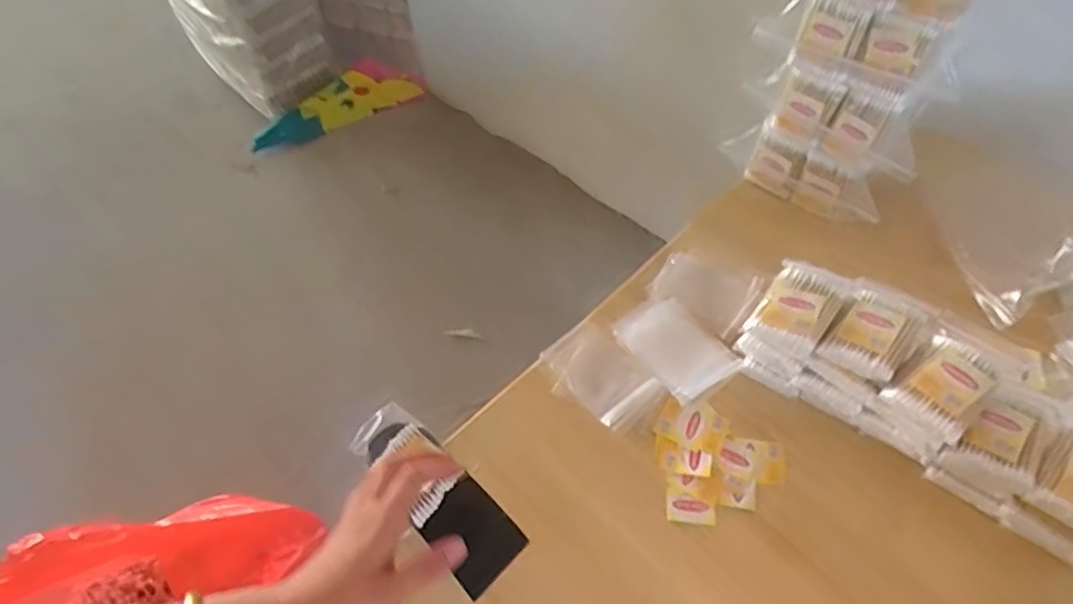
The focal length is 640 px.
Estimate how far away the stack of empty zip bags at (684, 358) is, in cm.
60.4
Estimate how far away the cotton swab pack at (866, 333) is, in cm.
51.4
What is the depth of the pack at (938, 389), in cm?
47.9
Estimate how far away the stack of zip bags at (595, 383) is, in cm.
60.0
